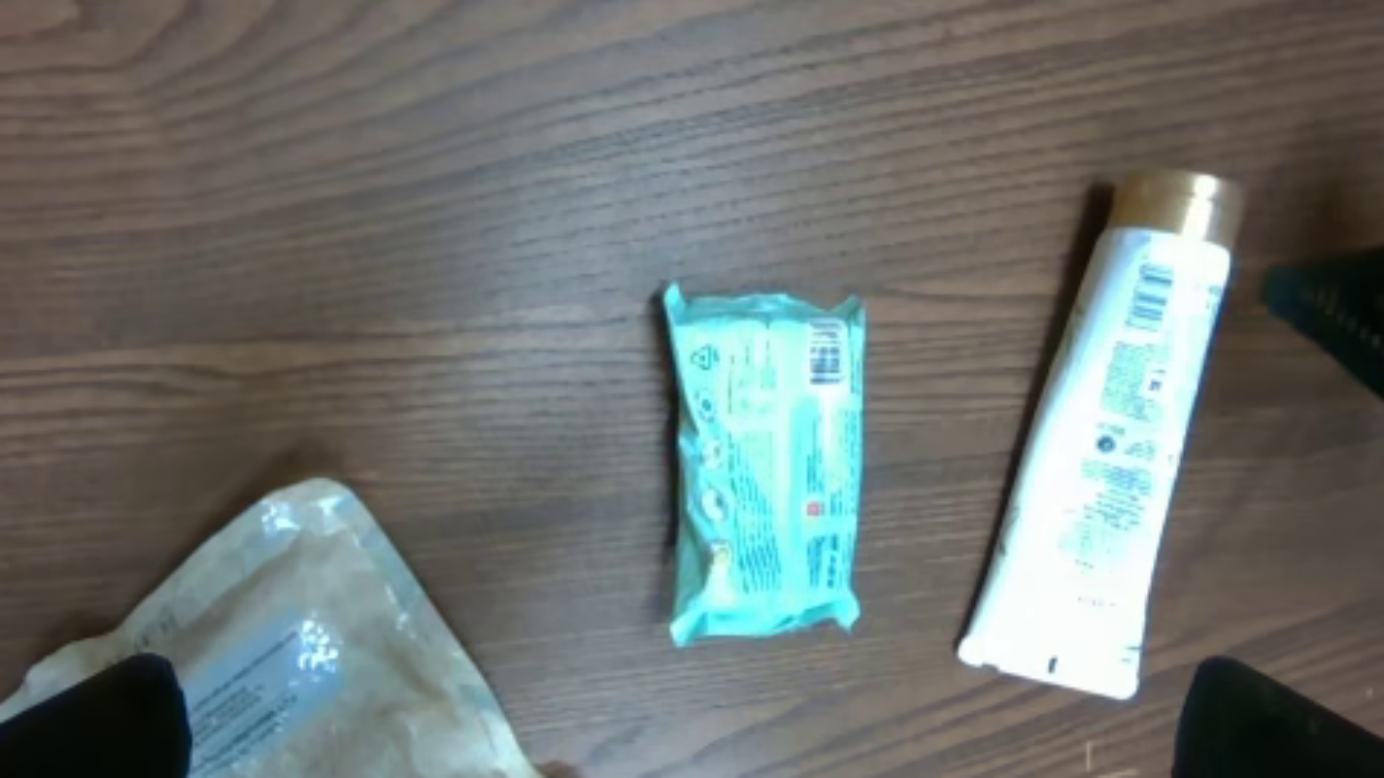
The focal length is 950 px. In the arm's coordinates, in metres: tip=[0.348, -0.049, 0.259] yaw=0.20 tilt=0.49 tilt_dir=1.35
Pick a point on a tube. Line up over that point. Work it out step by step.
Tube: at (1059, 616)
Going straight down, the gripper lands at: (513, 457)
Error right in the picture ≈ 0.214 m
Error up in the picture ≈ -0.065 m
Picture right, in the arm's axes = (cos(yaw), sin(yaw)) = (cos(0.20), sin(0.20)) = (0.980, 0.199)
Picture up, in the arm's axes = (-sin(yaw), cos(yaw)) = (-0.199, 0.980)
Move = error right × picture right + error up × picture up = 0.214 × (0.980, 0.199) + (-0.065) × (-0.199, 0.980) = (0.223, -0.021) m
Goal = tip + move = (0.348, -0.049) + (0.223, -0.021) = (0.571, -0.070) m
Length of the move = √(0.223² + (-0.021)²) = 0.224 m
Already lined up (within 0.02 m)? 0.224 ≥ 0.02, so no
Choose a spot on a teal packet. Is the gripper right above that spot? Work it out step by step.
Teal packet: at (767, 354)
Going straight down, the gripper lands at: (513, 457)
Error right in the picture ≈ 0.091 m
Error up in the picture ≈ 0.039 m
Picture right, in the arm's axes = (cos(yaw), sin(yaw)) = (cos(0.20), sin(0.20)) = (0.980, 0.199)
Picture up, in the arm's axes = (-sin(yaw), cos(yaw)) = (-0.199, 0.980)
Move = error right × picture right + error up × picture up = 0.091 × (0.980, 0.199) + 0.039 × (-0.199, 0.980) = (0.081, 0.056) m
Goal = tip + move = (0.348, -0.049) + (0.081, 0.056) = (0.429, 0.007) m
Length of the move = √(0.081² + 0.056²) = 0.098 m
Lined up (within 0.02 m)? 0.098 ≥ 0.02, so no
